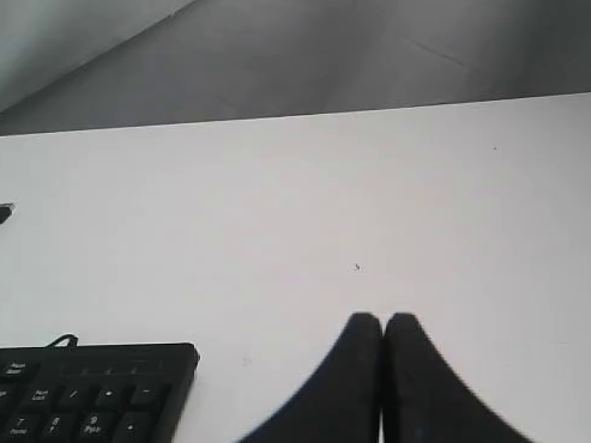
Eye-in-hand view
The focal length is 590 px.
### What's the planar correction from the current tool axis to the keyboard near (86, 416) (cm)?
14.1 centimetres to the left / 11.7 centimetres down

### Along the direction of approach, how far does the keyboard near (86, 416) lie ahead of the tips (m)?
roughly 0.140 metres

